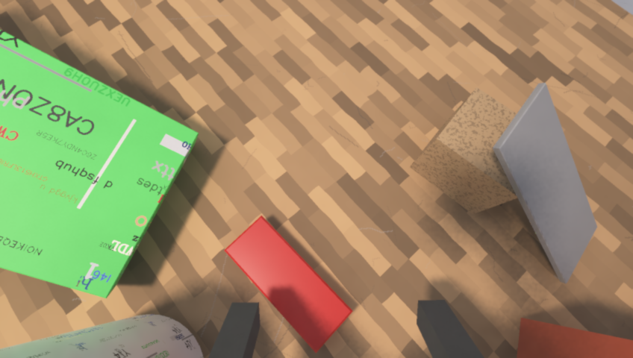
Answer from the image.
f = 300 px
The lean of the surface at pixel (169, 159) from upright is 64°.
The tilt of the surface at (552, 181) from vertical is 54°.
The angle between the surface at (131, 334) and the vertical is 0°.
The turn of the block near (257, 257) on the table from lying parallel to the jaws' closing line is 46°.
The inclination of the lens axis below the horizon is 73°.
